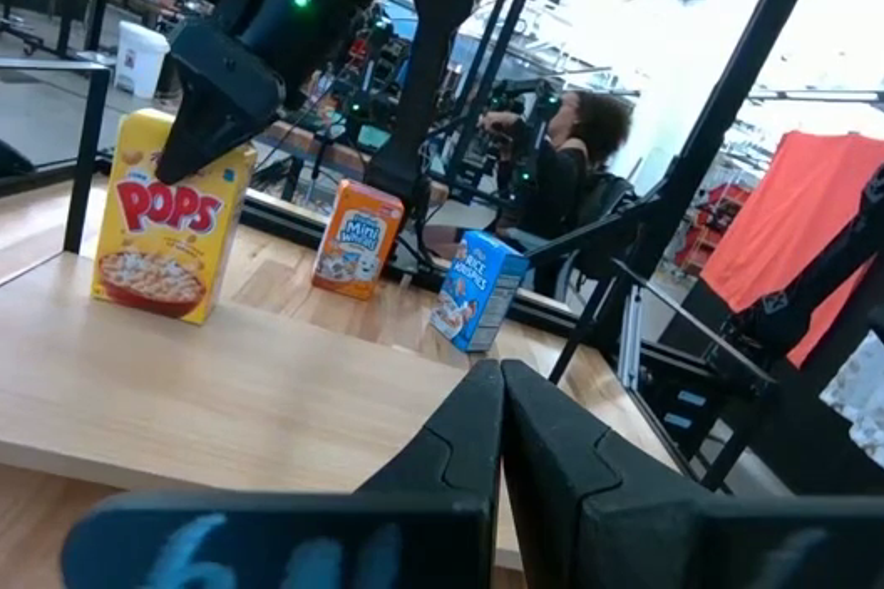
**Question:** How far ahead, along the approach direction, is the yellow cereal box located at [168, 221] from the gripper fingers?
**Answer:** 9.6 in

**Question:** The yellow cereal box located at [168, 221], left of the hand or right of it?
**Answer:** Left

